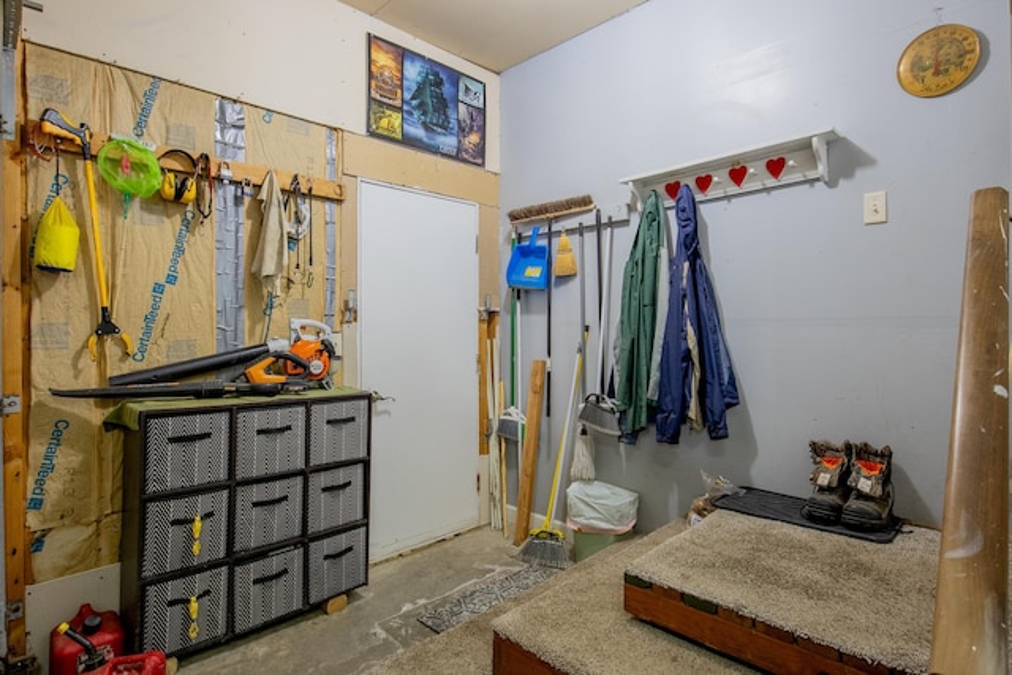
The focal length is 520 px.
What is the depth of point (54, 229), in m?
1.905
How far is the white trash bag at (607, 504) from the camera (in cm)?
267.0
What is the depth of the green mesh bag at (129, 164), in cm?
205.9
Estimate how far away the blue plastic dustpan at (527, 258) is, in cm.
325.4
